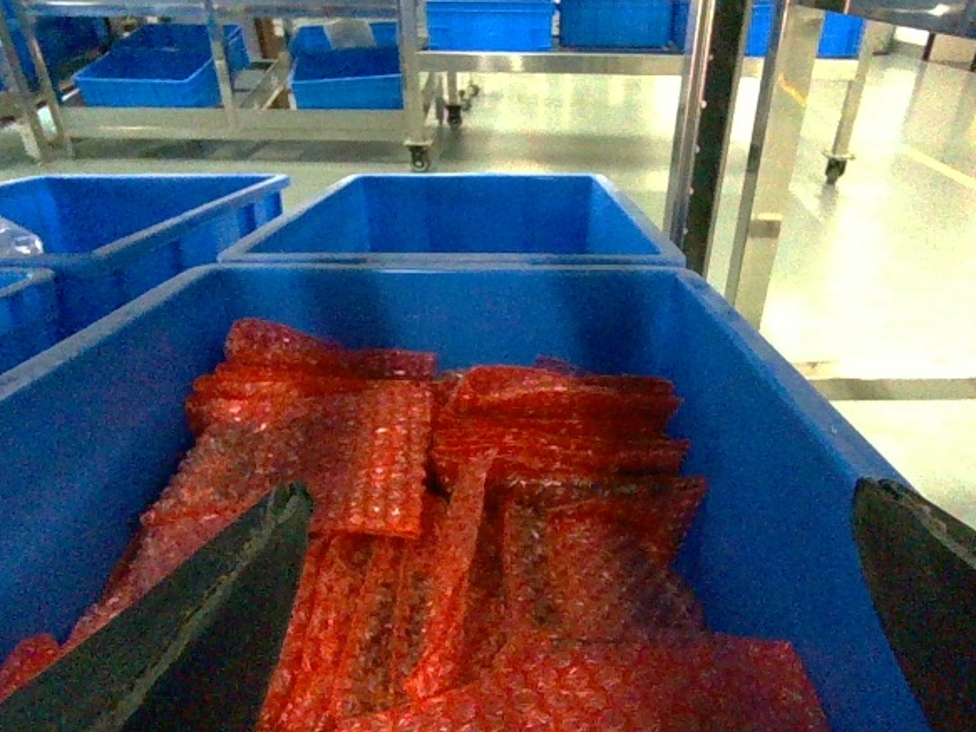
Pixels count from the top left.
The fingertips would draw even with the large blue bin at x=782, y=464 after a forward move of 14.2cm.
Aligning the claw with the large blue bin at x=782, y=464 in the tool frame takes 9.7cm to the right and 10.5cm down.
